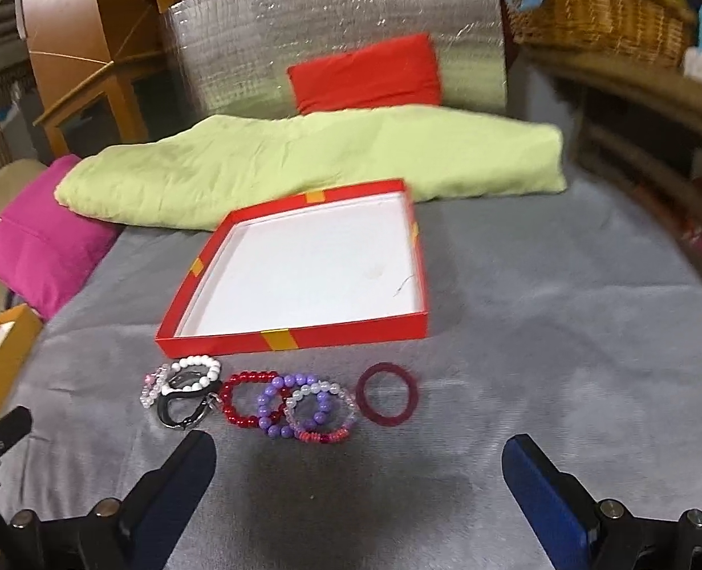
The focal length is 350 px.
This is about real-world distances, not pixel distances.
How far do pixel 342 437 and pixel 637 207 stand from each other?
581 mm

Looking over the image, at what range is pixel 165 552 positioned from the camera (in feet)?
0.20

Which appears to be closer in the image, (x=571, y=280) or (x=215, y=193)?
(x=571, y=280)

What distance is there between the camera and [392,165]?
19.22 inches

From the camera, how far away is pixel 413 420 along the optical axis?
0.756ft

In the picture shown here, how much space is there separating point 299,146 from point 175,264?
26.7cm

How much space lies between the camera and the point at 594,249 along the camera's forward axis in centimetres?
35.4

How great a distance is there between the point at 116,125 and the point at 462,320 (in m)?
1.11

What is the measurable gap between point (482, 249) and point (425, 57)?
0.73 m

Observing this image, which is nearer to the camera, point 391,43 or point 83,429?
point 83,429

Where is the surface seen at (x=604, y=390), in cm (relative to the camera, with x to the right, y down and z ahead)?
(20.2, 7.7, 21.4)

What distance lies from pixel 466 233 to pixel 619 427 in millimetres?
283

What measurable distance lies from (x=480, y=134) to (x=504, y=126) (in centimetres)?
4.8

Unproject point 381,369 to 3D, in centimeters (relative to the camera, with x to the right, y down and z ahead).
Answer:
(2.4, 6.7, 27.0)

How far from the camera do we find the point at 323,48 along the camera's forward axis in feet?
2.81

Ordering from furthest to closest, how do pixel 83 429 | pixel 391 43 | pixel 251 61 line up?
pixel 251 61 > pixel 391 43 > pixel 83 429

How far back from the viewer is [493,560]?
147 millimetres

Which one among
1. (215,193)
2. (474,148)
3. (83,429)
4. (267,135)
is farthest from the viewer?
(267,135)

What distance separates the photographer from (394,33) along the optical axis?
2.647ft

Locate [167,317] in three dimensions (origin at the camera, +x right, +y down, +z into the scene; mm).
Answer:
(-198, 30, 341)

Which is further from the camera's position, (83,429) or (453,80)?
(453,80)

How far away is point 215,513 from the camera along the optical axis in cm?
19.6

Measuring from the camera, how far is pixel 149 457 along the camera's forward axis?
23.8 centimetres
